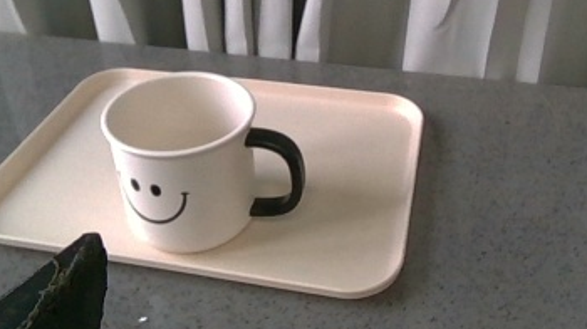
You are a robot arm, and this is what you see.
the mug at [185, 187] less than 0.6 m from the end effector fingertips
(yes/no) Yes.
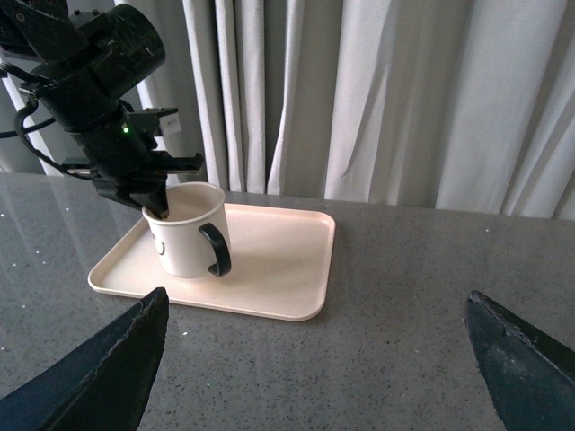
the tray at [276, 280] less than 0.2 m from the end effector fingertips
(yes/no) No.
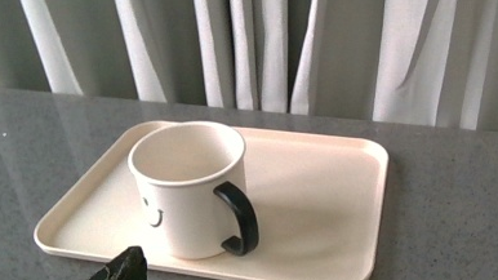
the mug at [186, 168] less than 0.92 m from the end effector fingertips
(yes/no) Yes.
